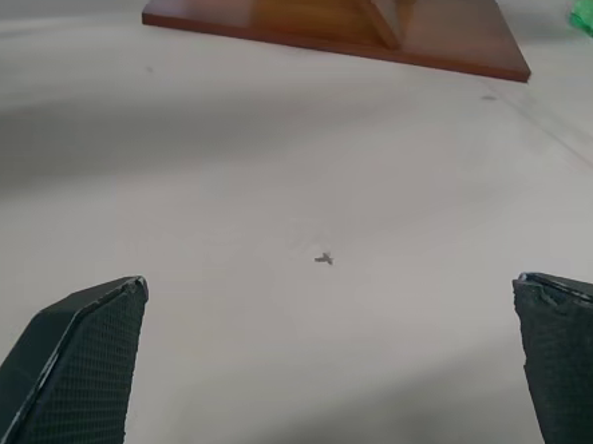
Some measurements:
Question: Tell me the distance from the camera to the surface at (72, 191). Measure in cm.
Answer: 25.2 centimeters.

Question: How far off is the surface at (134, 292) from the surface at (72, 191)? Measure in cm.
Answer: 17.9 centimeters.

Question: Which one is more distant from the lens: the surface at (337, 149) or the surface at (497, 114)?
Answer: The surface at (497, 114).

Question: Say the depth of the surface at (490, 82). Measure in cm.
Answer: 39.5 centimeters.

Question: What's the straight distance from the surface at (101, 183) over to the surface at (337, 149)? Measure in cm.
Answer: 13.0 centimeters.

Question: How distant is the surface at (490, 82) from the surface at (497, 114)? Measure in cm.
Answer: 4.4 centimeters.

